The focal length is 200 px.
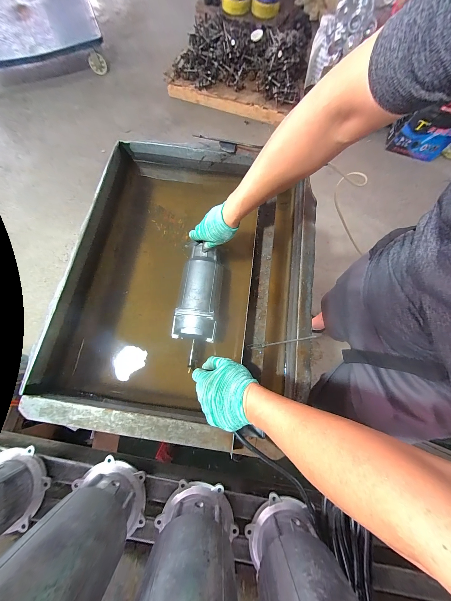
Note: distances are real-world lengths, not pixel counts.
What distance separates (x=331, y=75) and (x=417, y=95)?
0.379ft

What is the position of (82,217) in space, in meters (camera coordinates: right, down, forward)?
(-1.081, -0.627, 1.515)

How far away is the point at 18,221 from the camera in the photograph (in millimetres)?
1455

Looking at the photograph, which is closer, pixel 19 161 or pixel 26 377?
pixel 26 377

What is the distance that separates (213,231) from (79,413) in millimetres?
478

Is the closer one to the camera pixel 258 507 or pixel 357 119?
pixel 357 119

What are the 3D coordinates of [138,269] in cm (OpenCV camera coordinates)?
(-28.7, -10.1, 66.0)

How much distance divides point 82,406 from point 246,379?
0.340 metres

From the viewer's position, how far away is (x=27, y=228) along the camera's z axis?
1442mm

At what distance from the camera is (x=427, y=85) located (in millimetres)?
192

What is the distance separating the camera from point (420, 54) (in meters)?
0.181

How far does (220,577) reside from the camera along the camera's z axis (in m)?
0.228

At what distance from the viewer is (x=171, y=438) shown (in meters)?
0.390

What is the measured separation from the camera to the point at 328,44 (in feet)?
4.770

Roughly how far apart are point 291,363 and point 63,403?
1.594 ft

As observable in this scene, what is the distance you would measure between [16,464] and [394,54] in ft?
2.531

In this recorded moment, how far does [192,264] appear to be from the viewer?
589mm

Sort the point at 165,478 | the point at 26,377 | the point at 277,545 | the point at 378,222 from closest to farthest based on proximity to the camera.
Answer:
the point at 277,545
the point at 165,478
the point at 26,377
the point at 378,222

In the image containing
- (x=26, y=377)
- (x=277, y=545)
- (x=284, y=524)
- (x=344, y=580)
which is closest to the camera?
(x=344, y=580)

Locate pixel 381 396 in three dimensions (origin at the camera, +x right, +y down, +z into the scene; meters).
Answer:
(0.303, 0.186, 0.390)

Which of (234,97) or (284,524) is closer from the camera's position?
(284,524)

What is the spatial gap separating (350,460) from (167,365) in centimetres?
51.2

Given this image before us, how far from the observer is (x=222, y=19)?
164.0 centimetres
